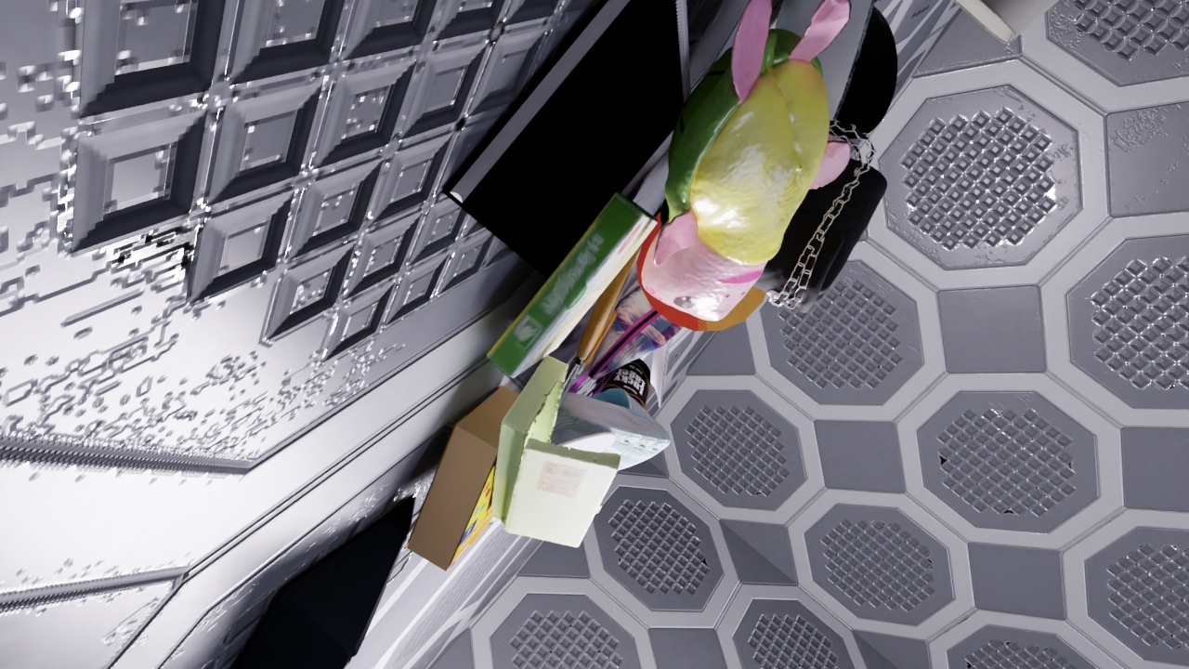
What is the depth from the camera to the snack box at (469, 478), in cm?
70.3
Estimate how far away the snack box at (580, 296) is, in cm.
60.2
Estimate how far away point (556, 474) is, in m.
0.622
